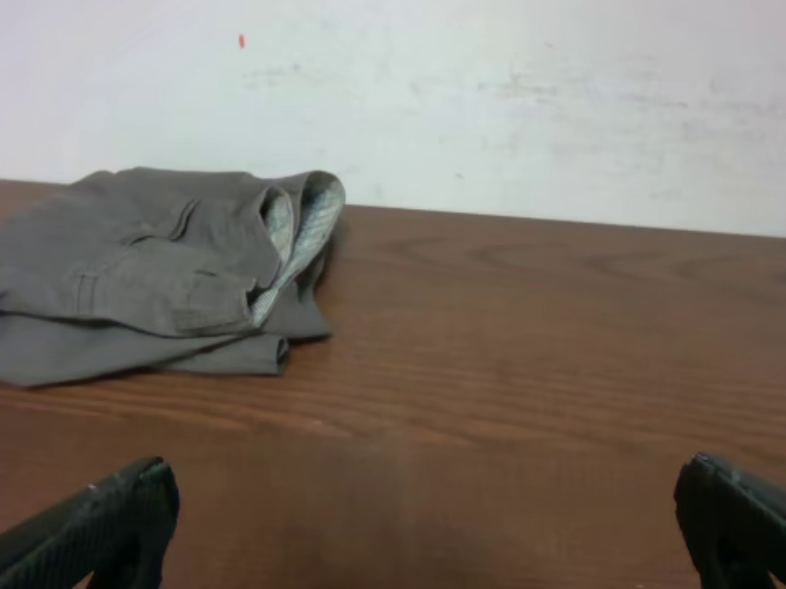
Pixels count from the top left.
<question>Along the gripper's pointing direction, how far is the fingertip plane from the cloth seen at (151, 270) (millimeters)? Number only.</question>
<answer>257</answer>
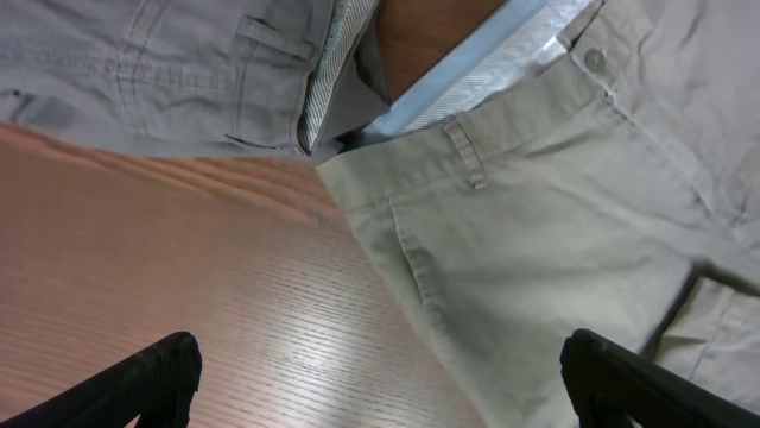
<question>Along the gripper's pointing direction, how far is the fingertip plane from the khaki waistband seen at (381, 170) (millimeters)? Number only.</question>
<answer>196</answer>
